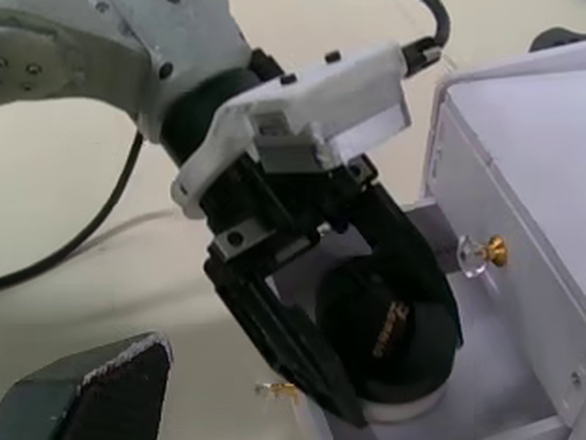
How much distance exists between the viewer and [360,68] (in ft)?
0.716

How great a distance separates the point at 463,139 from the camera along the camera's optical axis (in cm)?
31.8

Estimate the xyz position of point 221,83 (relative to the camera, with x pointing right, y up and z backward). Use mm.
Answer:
(-26, 50, -280)

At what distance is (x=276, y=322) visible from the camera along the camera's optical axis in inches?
10.42

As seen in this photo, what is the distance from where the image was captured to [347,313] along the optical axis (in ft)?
0.970

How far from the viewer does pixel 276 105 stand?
0.216m

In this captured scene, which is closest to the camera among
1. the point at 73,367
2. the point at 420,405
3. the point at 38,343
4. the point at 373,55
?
the point at 73,367

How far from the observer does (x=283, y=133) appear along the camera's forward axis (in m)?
0.221

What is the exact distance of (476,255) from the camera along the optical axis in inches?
11.47

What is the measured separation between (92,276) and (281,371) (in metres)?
0.178

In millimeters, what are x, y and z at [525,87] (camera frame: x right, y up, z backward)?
(106, 61, -335)

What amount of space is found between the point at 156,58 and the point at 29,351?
0.180 m

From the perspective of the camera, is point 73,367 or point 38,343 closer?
point 73,367

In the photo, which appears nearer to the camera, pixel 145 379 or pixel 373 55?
pixel 145 379

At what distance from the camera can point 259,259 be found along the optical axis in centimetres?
26.5

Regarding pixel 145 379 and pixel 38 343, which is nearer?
pixel 145 379

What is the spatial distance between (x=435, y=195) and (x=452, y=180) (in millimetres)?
24

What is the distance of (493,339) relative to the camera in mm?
362

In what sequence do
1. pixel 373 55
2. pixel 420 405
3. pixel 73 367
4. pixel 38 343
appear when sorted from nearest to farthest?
pixel 73 367
pixel 373 55
pixel 420 405
pixel 38 343

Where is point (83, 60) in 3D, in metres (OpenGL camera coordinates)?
(-0.075, 0.057, -0.279)

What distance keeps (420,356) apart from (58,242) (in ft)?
0.790

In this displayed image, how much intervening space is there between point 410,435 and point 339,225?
0.353ft

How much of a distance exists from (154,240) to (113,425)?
35.7 cm
